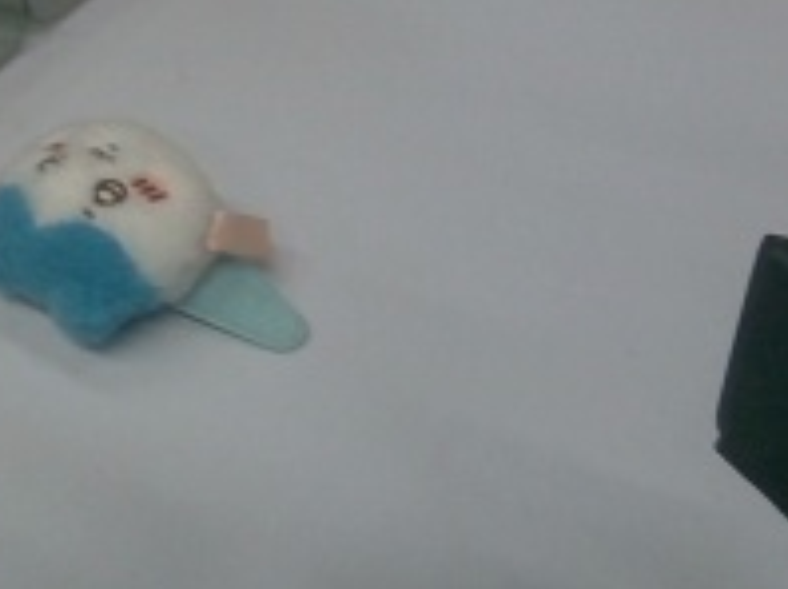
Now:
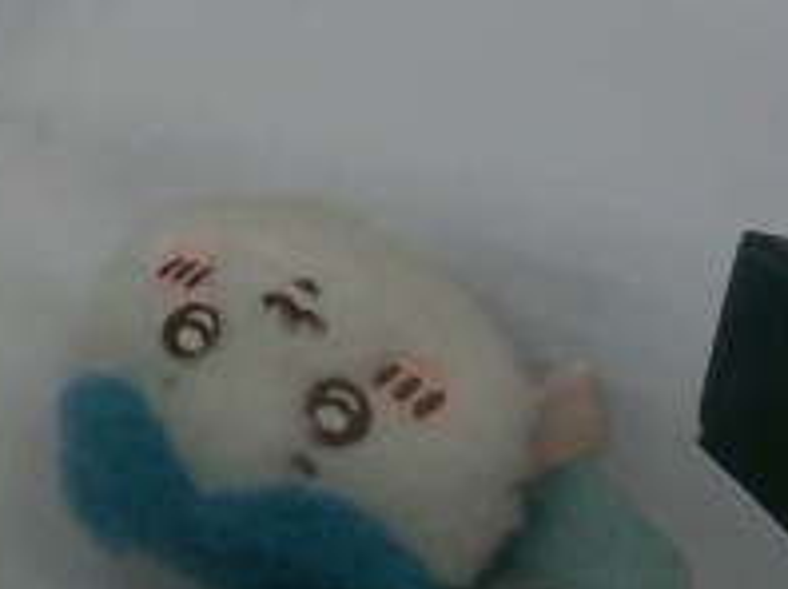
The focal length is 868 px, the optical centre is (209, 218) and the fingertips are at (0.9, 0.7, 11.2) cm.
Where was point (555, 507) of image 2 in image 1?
[237, 288]
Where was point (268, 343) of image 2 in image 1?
[85, 164]
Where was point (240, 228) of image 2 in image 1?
[90, 126]
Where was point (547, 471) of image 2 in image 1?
[225, 254]
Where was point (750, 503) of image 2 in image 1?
[355, 303]
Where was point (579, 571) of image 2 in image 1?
[240, 317]
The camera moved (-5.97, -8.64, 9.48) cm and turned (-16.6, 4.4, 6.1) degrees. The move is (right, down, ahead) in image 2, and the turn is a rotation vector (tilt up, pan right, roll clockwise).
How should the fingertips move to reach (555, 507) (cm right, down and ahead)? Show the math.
Same point in image 1: (237, 288)
Lens distortion: small
Without the rotation = (237, 288) rotated by (16.6, -4.4, -6.1) degrees = (164, 34)
Shift in y = 34 - 507 = -473 px
Pixels from centre = 34 - 218 = -184 px
Depth = (focal length · move down - pixels from centre · move ahead) / shift = (868 · (-8.64) - (-184) · 9.48) / (-473) = (-7499.52 - (-1744.32)) / (-473) = -5755.2 / (-473) = 12.2 cm
Right of the camera = (x - centre x) · depth / focal length = (555 - 209) · 12.2 / 868 = 4.9 cm
Down from the camera = (y - centre y) · depth / focal length = (507 - 218) · 12.2 / 868 = 4.1 cm
Offset = (right, down, depth) - fingertips = (4.9, 4.1, 12.2) - (0.9, 0.7, 11.2) = (4.0, 3.4, 1.0) cm
Would closing now pinch that exact spot? no
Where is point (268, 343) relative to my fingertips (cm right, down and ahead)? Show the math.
Same point in image 1: (85, 164)
Lens distortion: small
Without the rotation = (85, 164) rotated by (16.6, -4.4, -6.1) degrees = (-14, -84)
Shift in y = -84 - 343 = -427 px
Pixels from centre = -84 - 218 = -302 px
Depth = (focal length · move down - pixels from centre · move ahead) / shift = (868 · (-8.64) - (-302) · 9.48) / (-427) = (-7499.52 - (-2862.96)) / (-427) = -4636.56 / (-427) = 10.9 cm
Right of the camera = (x - centre x) · depth / focal length = (268 - 209) · 10.9 / 868 = 0.7 cm
Down from the camera = (y - centre y) · depth / focal length = (343 - 218) · 10.9 / 868 = 1.6 cm
Offset = (right, down, depth) - fingertips = (0.7, 1.6, 10.9) - (0.9, 0.7, 11.2) = (-0.2, 0.9, -0.3) cm
Would closing now pinch that exact spot? yes
